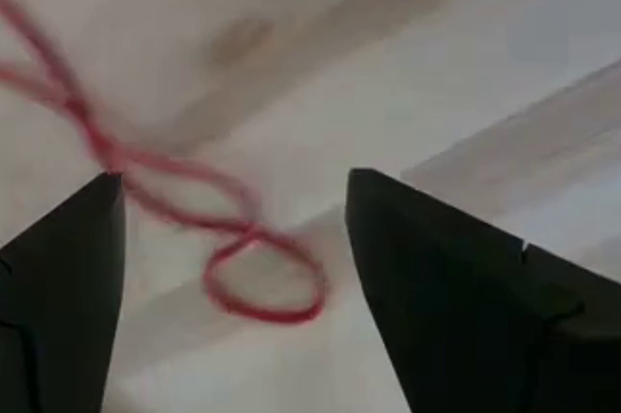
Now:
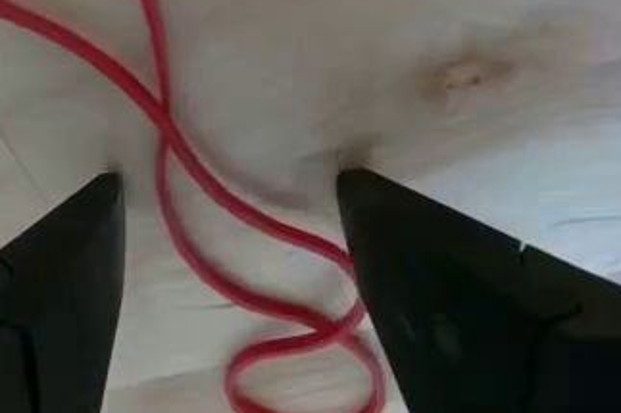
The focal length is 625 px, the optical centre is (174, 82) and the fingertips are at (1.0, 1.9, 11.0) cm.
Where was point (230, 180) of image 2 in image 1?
[143, 143]
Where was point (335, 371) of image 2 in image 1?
[275, 270]
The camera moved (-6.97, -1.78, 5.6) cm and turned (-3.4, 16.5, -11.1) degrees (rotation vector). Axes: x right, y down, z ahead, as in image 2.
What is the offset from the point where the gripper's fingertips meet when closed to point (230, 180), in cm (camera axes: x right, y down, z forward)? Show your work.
Same point in image 1: (143, 143)
Lens distortion: small
Without the rotation = (143, 143) rotated by (3.4, -16.5, 11.1) degrees = (-52, 83)
Shift in x = -52 − 230 = -282 px
Pixels from centre = -52 − 174 = -226 px
Depth = (focal length × move right − pixels from centre × move ahead) ÷ shift = (625 × (-6.97) − (-226) × 5.6) ÷ (-282) = (-4356.25 − (-1265.6)) ÷ (-282) = -3090.65 ÷ (-282) = 11.0 cm
Right of the camera = (x − centre x) × depth ÷ focal length = (230 − 174) × 11.0 ÷ 625 = 1.0 cm
Down from the camera = (y − centre y) × depth ÷ focal length = (180 − 82) × 11.0 ÷ 625 = 1.7 cm
Offset = (right, down, depth) − fingertips = (1.0, 1.7, 11.0) − (1.0, 1.9, 11.0) = (0.0, -0.2, 0.0) cm
Would closing now pinch that exact spot? yes
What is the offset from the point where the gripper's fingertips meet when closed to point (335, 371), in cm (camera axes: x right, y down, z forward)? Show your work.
Same point in image 1: (275, 270)
Lens distortion: small
Without the rotation = (275, 270) rotated by (3.4, -16.5, 11.1) degrees = (60, 229)
Shift in x = 60 − 335 = -275 px
Pixels from centre = 60 − 174 = -114 px
Depth = (focal length × move right − pixels from centre × move ahead) ÷ shift = (625 × (-6.97) − (-114) × 5.6) ÷ (-275) = (-4356.25 − (-638.4)) ÷ (-275) = -3717.85 ÷ (-275) = 13.5 cm
Right of the camera = (x − centre x) × depth ÷ focal length = (335 − 174) × 13.5 ÷ 625 = 3.5 cm
Down from the camera = (y − centre y) × depth ÷ focal length = (371 − 82) × 13.5 ÷ 625 = 6.2 cm
Offset = (right, down, depth) − fingertips = (3.5, 6.2, 13.5) − (1.0, 1.9, 11.0) = (2.5, 4.3, 2.5) cm
Would closing now pinch that exact spot? no
